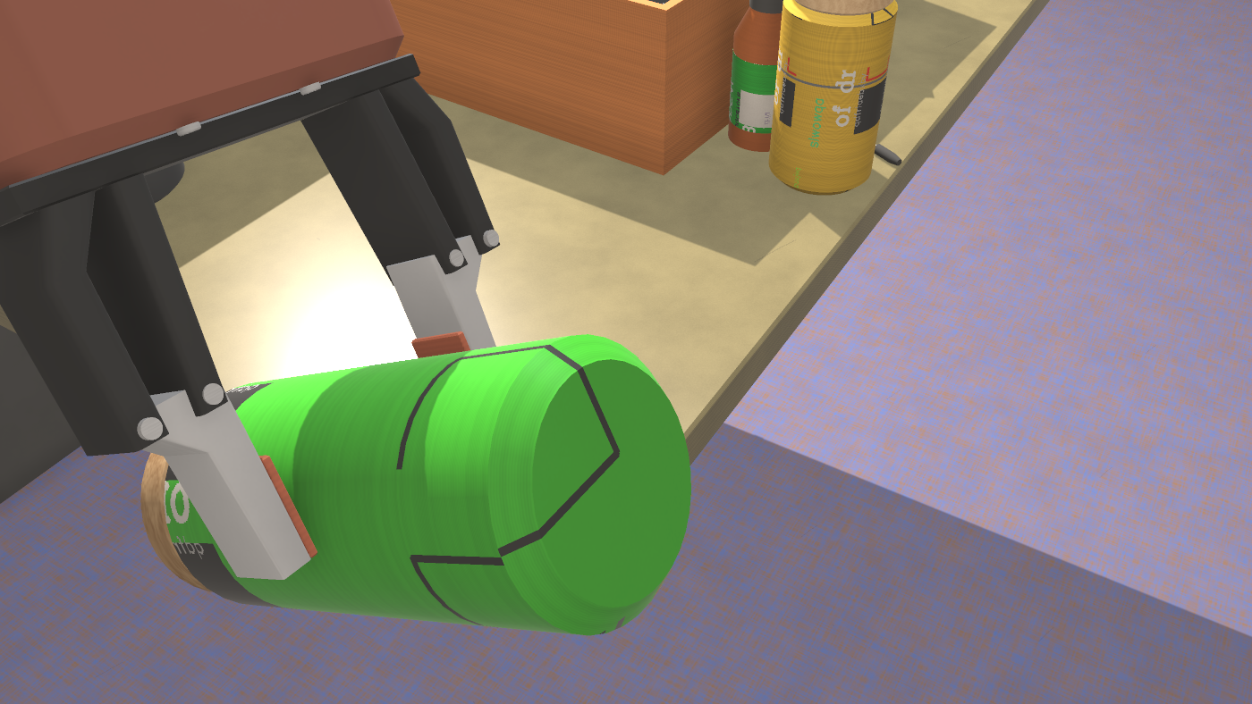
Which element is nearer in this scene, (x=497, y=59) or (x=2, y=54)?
(x=2, y=54)

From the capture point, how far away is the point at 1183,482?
4.906ft

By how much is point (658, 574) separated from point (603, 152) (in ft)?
1.878

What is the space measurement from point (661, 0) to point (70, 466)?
1155 millimetres

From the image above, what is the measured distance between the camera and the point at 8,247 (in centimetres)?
21.1

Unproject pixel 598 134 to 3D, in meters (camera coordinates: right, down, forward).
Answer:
(-0.020, -0.156, 0.762)

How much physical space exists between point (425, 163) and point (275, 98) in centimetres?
4.9

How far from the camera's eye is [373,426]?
0.232m

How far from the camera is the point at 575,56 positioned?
28.93 inches

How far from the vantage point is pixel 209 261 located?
26.52 inches

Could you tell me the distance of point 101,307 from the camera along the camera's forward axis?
207 mm

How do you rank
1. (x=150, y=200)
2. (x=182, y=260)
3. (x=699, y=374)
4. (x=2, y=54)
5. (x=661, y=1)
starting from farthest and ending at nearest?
(x=661, y=1)
(x=182, y=260)
(x=699, y=374)
(x=150, y=200)
(x=2, y=54)

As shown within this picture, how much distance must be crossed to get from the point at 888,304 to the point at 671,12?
121.7 centimetres

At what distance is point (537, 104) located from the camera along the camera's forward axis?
78.2cm

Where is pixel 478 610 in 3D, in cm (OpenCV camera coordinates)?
(-3.1, 5.4, 22.1)

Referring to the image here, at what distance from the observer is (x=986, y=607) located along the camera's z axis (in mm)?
1338

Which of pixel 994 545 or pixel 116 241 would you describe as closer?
pixel 116 241
